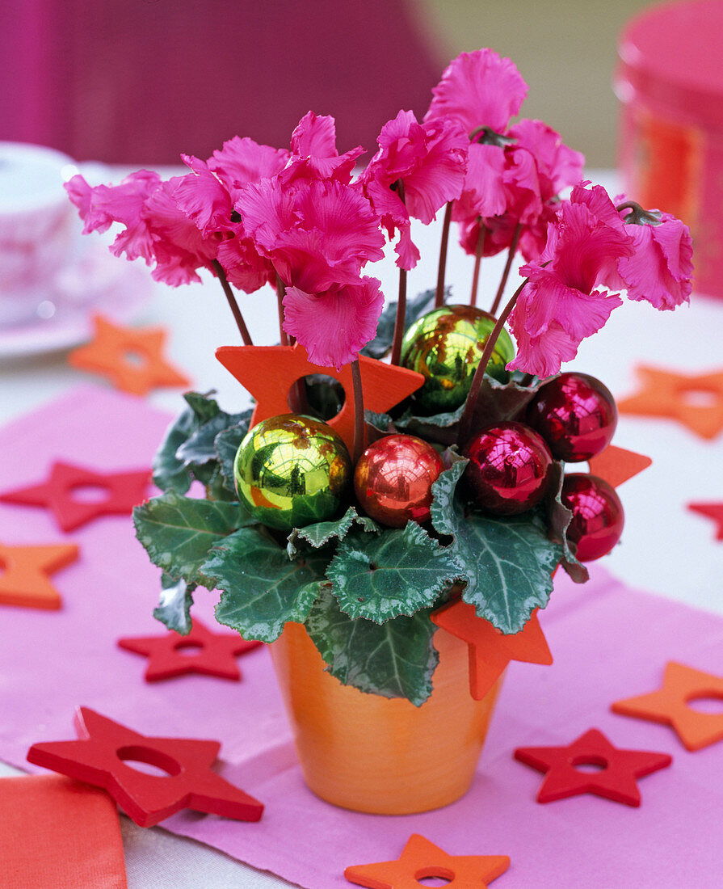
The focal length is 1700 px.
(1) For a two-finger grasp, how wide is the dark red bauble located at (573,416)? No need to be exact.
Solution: 0.04 meters
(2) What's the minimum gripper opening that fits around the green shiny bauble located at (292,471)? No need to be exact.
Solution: 0.05 meters
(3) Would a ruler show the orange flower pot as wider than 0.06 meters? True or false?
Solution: true
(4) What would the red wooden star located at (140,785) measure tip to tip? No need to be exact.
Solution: 0.11 meters
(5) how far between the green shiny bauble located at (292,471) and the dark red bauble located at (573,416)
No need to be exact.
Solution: 0.13 meters
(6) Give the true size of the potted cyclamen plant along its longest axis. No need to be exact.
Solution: 0.32 meters
